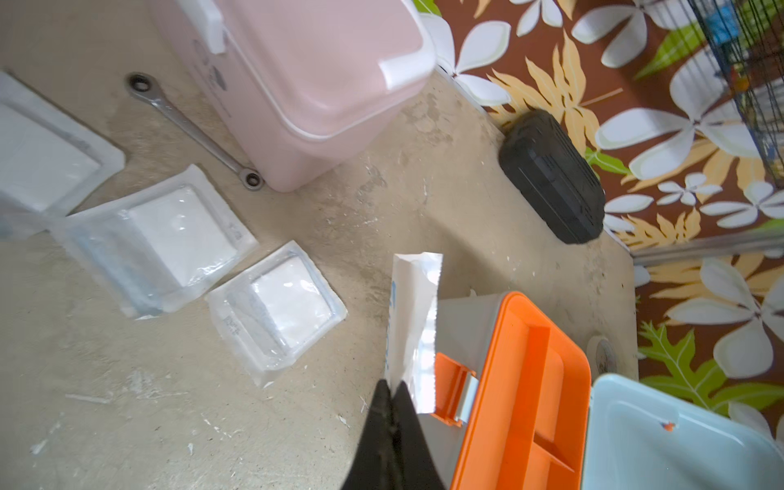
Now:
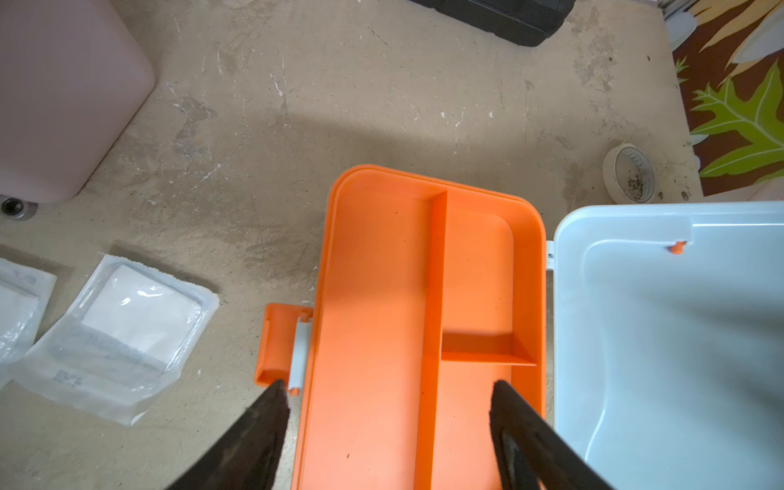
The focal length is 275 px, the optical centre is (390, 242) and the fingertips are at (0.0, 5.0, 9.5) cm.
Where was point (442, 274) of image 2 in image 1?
[540, 385]
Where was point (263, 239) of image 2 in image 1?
[382, 285]
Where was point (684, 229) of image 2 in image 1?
[673, 415]
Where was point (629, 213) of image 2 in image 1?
[641, 390]
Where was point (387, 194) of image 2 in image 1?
[513, 313]
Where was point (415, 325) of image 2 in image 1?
[508, 411]
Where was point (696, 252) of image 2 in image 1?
[679, 434]
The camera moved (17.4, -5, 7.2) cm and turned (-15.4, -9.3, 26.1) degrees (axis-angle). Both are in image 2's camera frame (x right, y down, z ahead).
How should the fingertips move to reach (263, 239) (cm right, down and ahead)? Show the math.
In image 1: (382, 285)
Lens distortion: small
With the camera's turn undone = (382, 285) rotated by (15.4, 9.3, -26.1) degrees = (429, 202)
Disparity in x = 429 - 263 = 166 px
Pixels from centre = 429 - 390 = 39 px
Depth = (focal length · move right - pixels from centre · move ahead) / disparity = (275 · 17.4 - 39 · 7.2) / 166 = (4785 - 280.8) / 166 = 4504.2 / 166 = 27.1 cm
Right of the camera = (x - centre x) · depth / focal length = (263 - 390) · 27.1 / 275 = -12.5 cm
Down from the camera = (y - centre y) · depth / focal length = (239 - 242) · 27.1 / 275 = -0.3 cm
Offset = (right, down, depth) - fingertips = (-12.5, -0.3, 27.1) - (0.0, 5.0, 9.5) = (-12.5, -5.3, 17.6) cm
Between the fingers? no
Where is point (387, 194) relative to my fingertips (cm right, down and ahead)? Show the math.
In image 1: (513, 313)
Lens distortion: small
With the camera's turn undone = (513, 313) rotated by (15.4, 9.3, -26.1) degrees = (573, 166)
Disparity in x = 573 - 387 = 186 px
Pixels from centre = 573 - 390 = 183 px
Depth = (focal length · move right - pixels from centre · move ahead) / disparity = (275 · 17.4 - 183 · 7.2) / 186 = (4785 - 1317.6) / 186 = 3467.4 / 186 = 18.6 cm
Right of the camera ≈ -0.2 cm
Down from the camera ≈ -3.0 cm
Offset = (right, down, depth) - fingertips = (-0.2, -3.0, 18.6) - (0.0, 5.0, 9.5) = (-0.2, -8.0, 9.1) cm
Between the fingers? no
